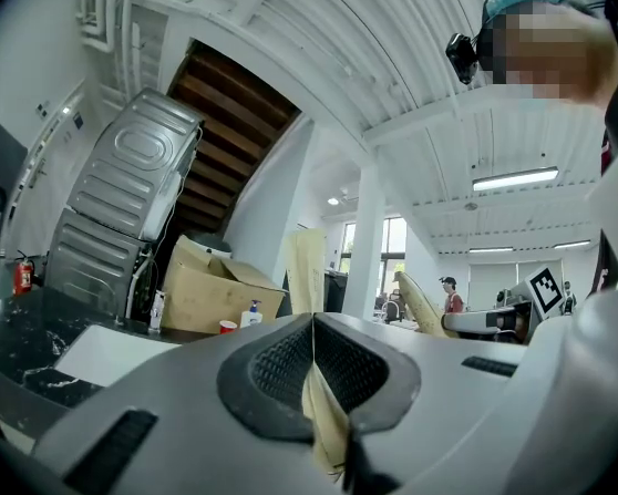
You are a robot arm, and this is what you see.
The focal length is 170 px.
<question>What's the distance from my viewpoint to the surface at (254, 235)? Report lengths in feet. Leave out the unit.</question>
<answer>5.0</answer>
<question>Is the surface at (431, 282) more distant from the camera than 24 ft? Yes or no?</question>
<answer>no</answer>
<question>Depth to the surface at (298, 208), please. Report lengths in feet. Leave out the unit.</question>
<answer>4.1</answer>
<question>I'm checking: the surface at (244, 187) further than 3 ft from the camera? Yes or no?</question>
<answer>yes</answer>
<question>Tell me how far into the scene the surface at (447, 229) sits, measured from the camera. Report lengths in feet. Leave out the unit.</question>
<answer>10.9</answer>
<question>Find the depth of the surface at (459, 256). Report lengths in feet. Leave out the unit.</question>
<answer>15.2</answer>
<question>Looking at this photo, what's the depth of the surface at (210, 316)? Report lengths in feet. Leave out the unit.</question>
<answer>2.1</answer>
